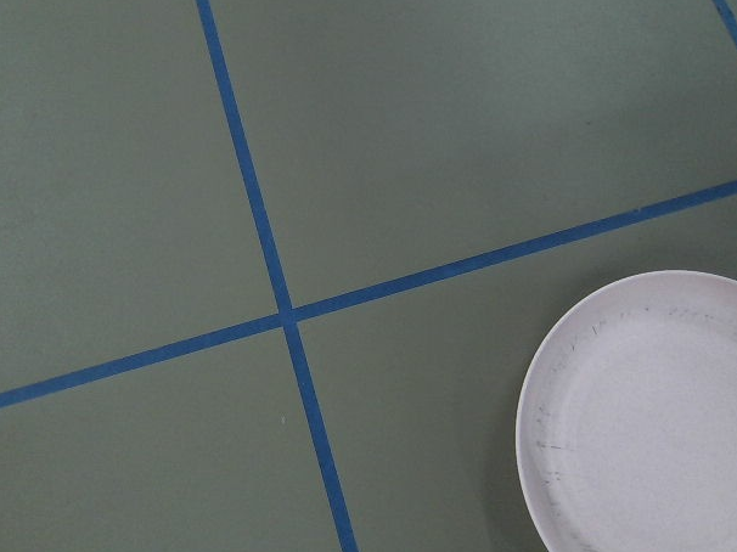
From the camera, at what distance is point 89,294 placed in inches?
15.73

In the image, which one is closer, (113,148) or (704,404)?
(704,404)

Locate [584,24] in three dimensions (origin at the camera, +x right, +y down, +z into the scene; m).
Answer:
(0.171, -0.199, 0.448)

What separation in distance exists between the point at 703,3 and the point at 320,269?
37.5 cm

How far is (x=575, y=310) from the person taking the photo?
374 millimetres

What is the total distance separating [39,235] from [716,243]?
19.38 inches

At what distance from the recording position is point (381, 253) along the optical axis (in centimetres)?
40.8

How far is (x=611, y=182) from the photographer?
42.1cm

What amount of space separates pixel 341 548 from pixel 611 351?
22.4 cm

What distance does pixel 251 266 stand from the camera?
15.93 inches

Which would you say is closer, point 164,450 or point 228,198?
point 164,450

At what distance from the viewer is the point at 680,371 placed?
0.388 meters

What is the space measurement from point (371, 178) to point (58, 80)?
25.3cm

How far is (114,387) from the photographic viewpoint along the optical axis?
38.6cm

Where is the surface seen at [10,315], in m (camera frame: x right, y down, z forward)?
(-0.252, 0.028, 0.396)

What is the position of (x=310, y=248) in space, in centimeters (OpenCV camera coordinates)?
(-4.2, -2.0, 40.8)

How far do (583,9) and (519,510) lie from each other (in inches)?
15.06

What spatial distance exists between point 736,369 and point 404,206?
25.5cm

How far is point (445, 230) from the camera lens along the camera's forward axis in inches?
16.21

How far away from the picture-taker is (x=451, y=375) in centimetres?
39.0

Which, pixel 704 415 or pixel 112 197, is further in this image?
pixel 112 197
